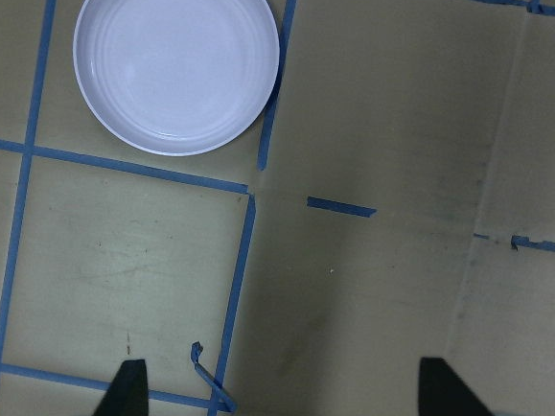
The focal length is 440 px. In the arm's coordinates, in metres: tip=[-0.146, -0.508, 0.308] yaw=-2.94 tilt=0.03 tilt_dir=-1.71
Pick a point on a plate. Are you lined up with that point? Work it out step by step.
Plate: at (176, 48)
Where the gripper would land: (260, 234)
Gap right in the picture ~ -0.082 m
Gap up in the picture ~ 0.193 m
Picture right, in the arm's axes = (cos(yaw), sin(yaw)) = (cos(-2.94), sin(-2.94)) = (-0.980, -0.200)
Picture up, in the arm's axes = (-sin(yaw), cos(yaw)) = (0.200, -0.980)
Move = gap right * picture right + gap up * picture up = -0.082 * (-0.980, -0.200) + 0.193 * (0.200, -0.980) = (0.119, -0.173) m
Goal = tip + move = (-0.146, -0.508) + (0.119, -0.173) = (-0.027, -0.681) m
Distance to move = sqrt(0.119**2 + (-0.173)**2) = 0.210 m
Lined up (within 0.02 m)? 0.210 >= 0.02, so no
